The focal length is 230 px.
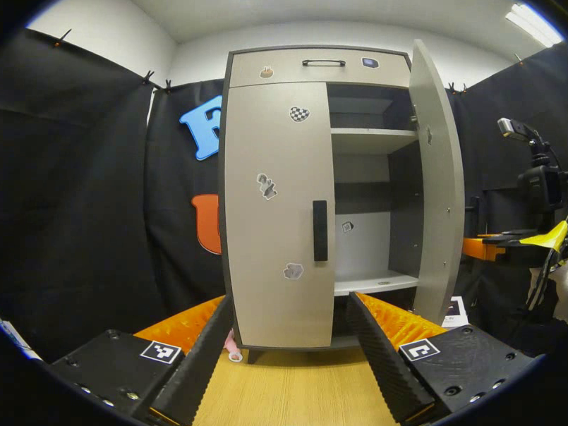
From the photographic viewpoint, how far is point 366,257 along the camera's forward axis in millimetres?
761

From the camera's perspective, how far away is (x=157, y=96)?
35.88 inches

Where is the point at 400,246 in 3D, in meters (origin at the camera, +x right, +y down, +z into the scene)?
(0.368, 0.127, 0.645)

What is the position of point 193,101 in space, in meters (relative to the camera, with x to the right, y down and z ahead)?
(-0.460, -0.618, 0.936)

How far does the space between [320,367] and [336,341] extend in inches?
5.92

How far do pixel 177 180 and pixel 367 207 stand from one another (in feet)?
2.682

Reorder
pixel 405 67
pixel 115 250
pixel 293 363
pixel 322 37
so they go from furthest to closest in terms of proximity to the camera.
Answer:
pixel 322 37 → pixel 115 250 → pixel 293 363 → pixel 405 67

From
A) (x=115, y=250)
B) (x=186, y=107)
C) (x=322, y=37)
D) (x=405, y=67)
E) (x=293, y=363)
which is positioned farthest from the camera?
(x=322, y=37)

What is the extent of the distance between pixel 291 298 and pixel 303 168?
1.111 ft

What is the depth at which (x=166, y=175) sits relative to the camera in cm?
94.2

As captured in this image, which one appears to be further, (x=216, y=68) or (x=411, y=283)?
(x=216, y=68)

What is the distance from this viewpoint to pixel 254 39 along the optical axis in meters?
1.241

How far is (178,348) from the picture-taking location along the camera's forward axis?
0.246 ft

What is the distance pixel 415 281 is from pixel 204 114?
43.96 inches

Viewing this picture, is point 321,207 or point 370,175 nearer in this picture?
point 321,207

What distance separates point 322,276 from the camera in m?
0.488

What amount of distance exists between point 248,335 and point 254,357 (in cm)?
18.5

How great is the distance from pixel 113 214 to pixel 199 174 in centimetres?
43.7

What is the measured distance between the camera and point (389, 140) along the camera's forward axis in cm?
51.2

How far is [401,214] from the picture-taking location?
639 millimetres

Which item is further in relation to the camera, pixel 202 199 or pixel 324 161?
pixel 202 199

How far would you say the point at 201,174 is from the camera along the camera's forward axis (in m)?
0.952

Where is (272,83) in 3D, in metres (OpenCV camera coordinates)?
(-0.031, -0.353, 0.463)
